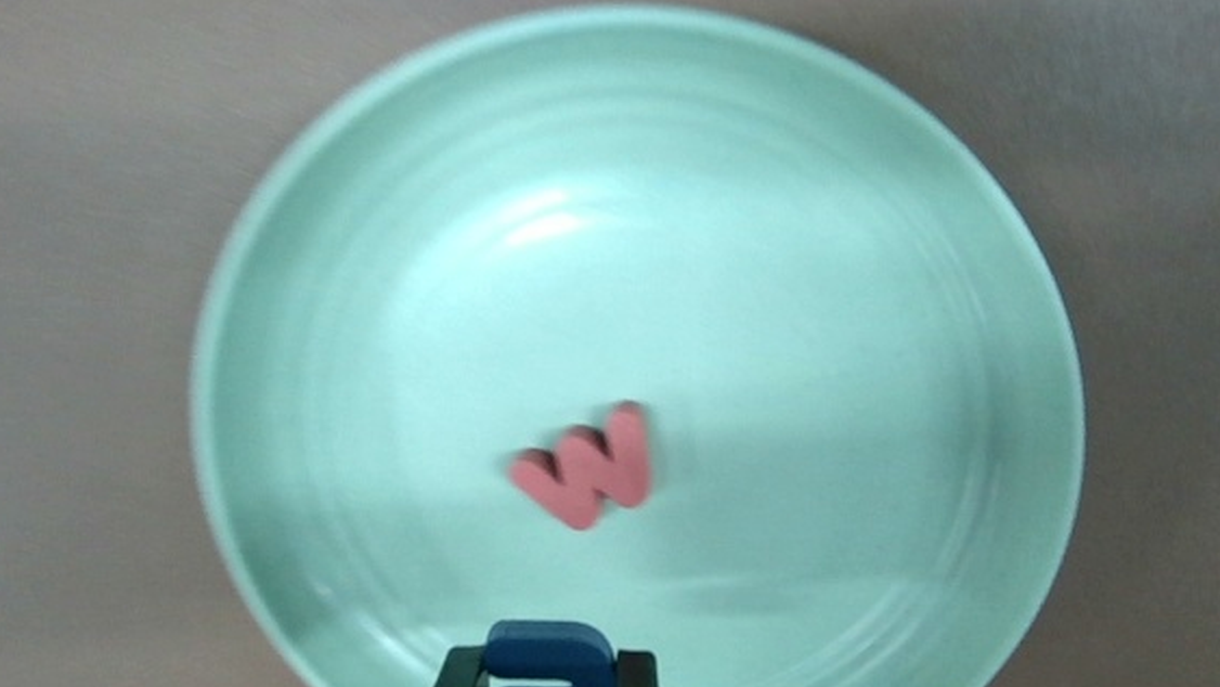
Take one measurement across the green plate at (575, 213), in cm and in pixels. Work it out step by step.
True size: about 19.4 cm
Edges: (202, 320), (1079, 450)
Size in pixels = sqrt((1079 - 202)^2 + (450 - 320)^2) = 887 px
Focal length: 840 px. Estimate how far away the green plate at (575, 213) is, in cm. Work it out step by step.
Depth = focal length * true size / size in pixels = 840 * 19.4 / 887 = 18.4 cm
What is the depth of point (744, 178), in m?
0.19
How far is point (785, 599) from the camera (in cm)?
22.1
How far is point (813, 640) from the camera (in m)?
0.22
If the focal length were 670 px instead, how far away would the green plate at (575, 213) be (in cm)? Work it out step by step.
Depth = focal length * true size / size in pixels = 670 * 19.4 / 887 = 14.7 cm
